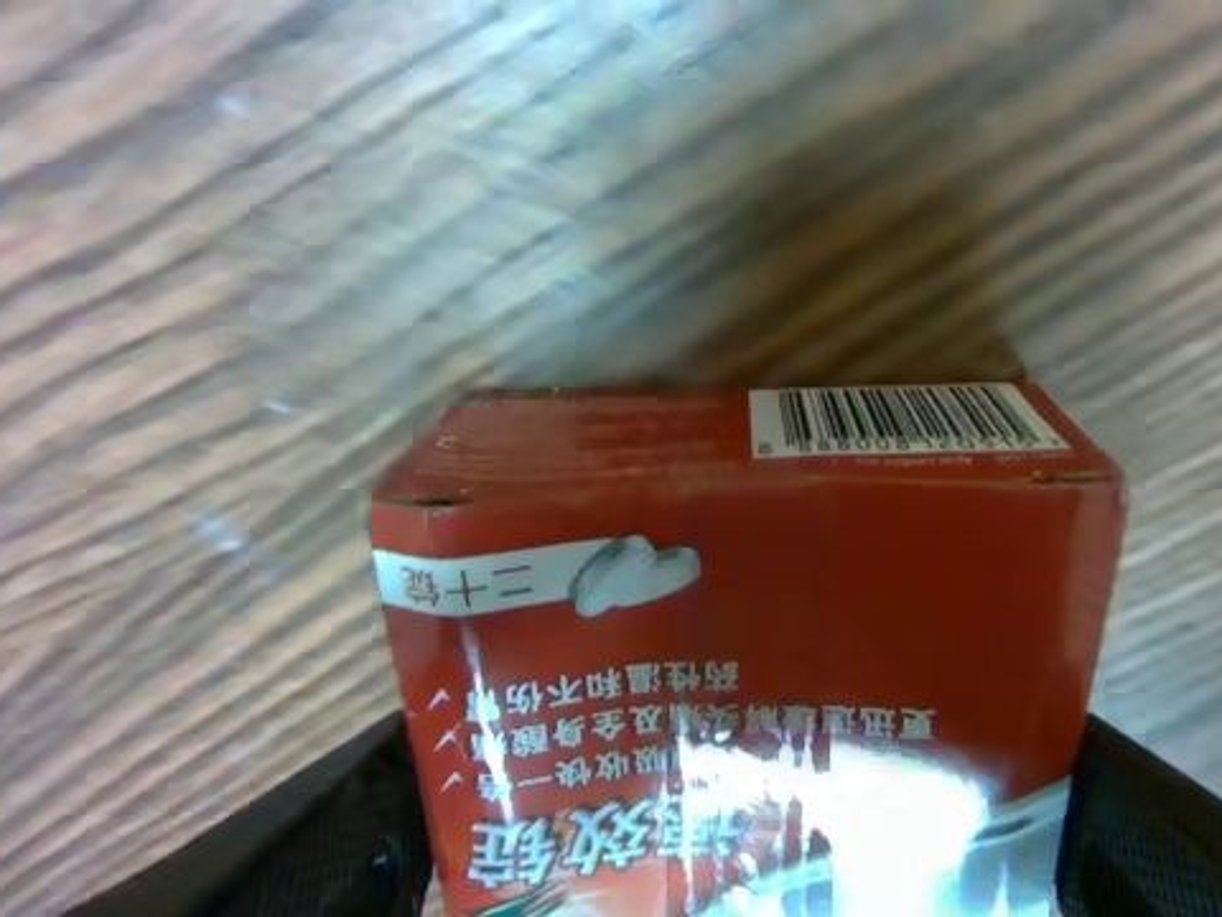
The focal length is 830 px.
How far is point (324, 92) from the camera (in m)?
0.091
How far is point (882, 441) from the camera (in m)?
0.079
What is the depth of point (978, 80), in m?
0.090
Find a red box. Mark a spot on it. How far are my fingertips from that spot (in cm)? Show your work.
Where the fingertips would meet: at (729, 758), depth ~ 9.5 cm
Red box: at (752, 612), depth ~ 7.3 cm
Forward = object depth - fingertip depth = 7.3 - 9.5 = -2.2 cm
Right of the fingertips ~ 0.2 cm
Down from the fingertips ~ -2.1 cm
Total distance = sqrt(forward**2 + right**2 + down**2) = sqrt((-2.2)**2 + 0.2**2 + (-2.1)**2) = 3.0 cm
